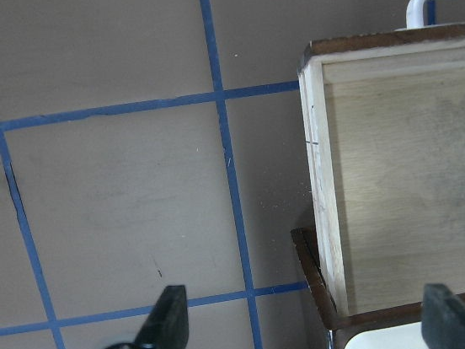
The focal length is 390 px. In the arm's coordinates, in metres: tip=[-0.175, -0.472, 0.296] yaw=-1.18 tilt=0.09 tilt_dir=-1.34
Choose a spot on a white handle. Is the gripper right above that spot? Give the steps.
White handle: at (414, 12)
Going straight down, the gripper lands at: (268, 168)
Error right in the image ≈ 0.101 m
Error up in the image ≈ 0.136 m
Image right, in the arm's axes = (cos(yaw), sin(yaw)) = (cos(-1.18), sin(-1.18)) = (0.381, -0.925)
Image up, in the arm's axes = (-sin(yaw), cos(yaw)) = (0.925, 0.381)
Move = error right · image right + error up · image up = 0.101 · (0.381, -0.925) + 0.136 · (0.925, 0.381) = (0.164, -0.042) m
Goal = tip + move = (-0.175, -0.472) + (0.164, -0.042) = (-0.011, -0.514) m
Distance to move = √(0.164² + (-0.042)²) = 0.169 m
Lined up (within 0.02 m)? 0.169 ≥ 0.02, so no
